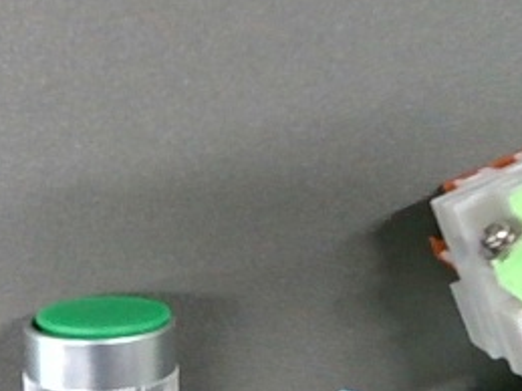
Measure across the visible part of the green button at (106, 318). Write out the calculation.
Real size ≈ 2.4 cm
Edge pixels: (37, 318), (170, 318)
Size in pixels = 170 − 37 = 133 px
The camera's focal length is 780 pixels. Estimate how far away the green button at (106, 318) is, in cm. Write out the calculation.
Distance from the camera = focal length × real size / size in pixels = 780 × 2.4 / 133 = 14.1 cm
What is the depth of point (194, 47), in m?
0.152
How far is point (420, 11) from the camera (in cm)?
15.3
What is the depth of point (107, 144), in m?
0.153
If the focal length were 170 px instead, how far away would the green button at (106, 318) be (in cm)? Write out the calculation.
Distance from the camera = focal length × real size / size in pixels = 170 × 2.4 / 133 = 3.1 cm
